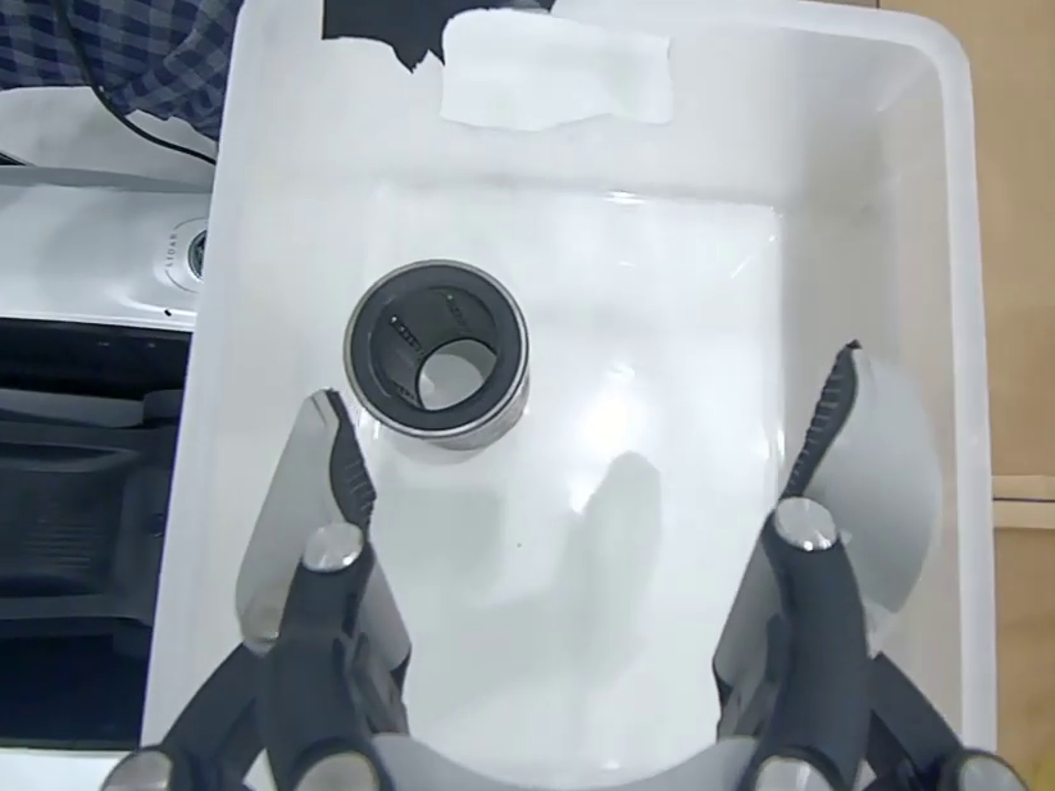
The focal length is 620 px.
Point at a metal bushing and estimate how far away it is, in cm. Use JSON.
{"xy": [440, 337], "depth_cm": 20.6}
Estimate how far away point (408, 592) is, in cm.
22.8
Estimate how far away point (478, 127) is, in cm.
21.9
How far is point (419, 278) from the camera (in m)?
0.18
